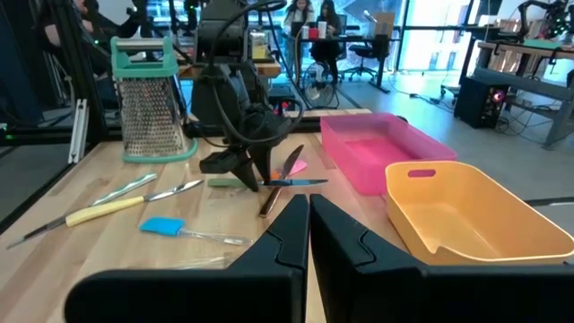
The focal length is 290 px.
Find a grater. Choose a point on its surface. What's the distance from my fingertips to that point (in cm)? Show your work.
Where the fingertips would meet: pixel (313, 209), depth ≈ 10.9 cm
Grater: pixel (156, 143), depth ≈ 61.6 cm
Ahead = object depth − fingertip depth = 61.6 − 10.9 = 50.7 cm
Right of the fingertips ≈ -28.2 cm
Down from the fingertips ≈ -5.4 cm
Total distance = √(ahead² + right² + down²) = √(50.7² + (-28.2)² + (-5.4)²) = 58.3 cm
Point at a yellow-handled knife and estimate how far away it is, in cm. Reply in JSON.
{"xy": [86, 214], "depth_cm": 44.0}
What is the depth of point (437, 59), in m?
4.68
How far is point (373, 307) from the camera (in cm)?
5.4
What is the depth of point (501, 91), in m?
2.90
